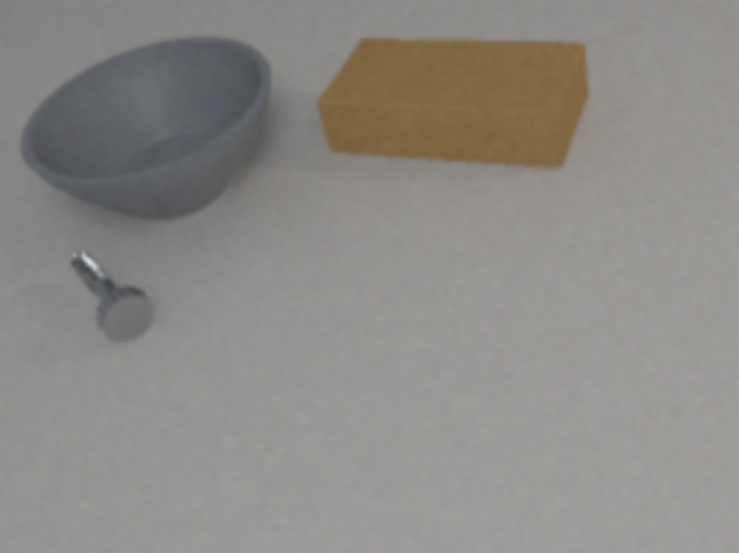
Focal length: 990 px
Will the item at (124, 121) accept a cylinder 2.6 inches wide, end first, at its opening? Yes
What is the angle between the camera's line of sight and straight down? 48 deg
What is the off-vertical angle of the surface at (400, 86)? 90 deg
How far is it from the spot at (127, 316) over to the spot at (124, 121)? 4.6 inches
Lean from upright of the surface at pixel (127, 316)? 1 deg
